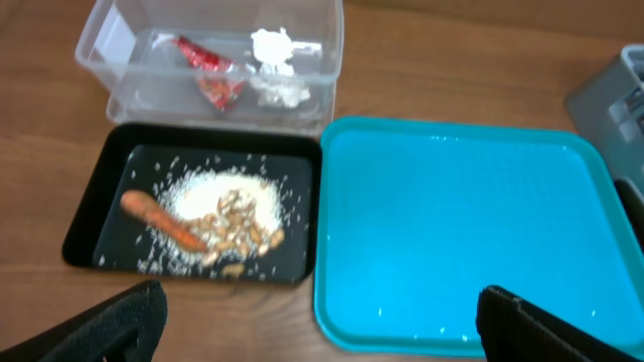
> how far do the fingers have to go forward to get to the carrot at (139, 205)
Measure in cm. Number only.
25.7
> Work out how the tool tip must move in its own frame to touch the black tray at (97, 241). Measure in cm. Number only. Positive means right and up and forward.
[-26.5, -15.8, 23.9]
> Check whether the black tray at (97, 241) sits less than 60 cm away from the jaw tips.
yes
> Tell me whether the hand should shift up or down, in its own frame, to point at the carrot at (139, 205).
down
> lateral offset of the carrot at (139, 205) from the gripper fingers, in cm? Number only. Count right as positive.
-21.4
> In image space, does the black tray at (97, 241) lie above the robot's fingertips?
yes
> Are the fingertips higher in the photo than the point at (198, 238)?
no
